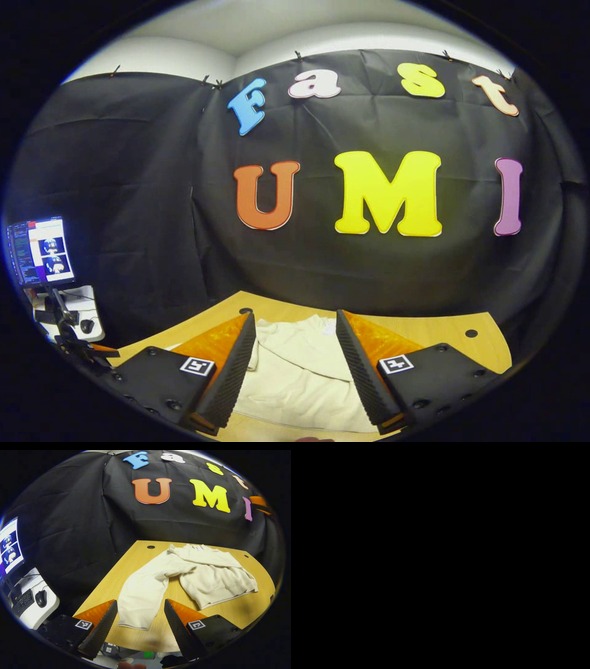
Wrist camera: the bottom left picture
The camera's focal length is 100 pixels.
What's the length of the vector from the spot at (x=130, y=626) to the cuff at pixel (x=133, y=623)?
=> 12 millimetres
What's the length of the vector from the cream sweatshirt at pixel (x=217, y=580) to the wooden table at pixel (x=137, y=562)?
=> 335 millimetres
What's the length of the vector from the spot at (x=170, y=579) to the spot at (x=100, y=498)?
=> 814 millimetres
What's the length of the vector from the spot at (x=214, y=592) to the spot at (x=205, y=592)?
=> 35 millimetres
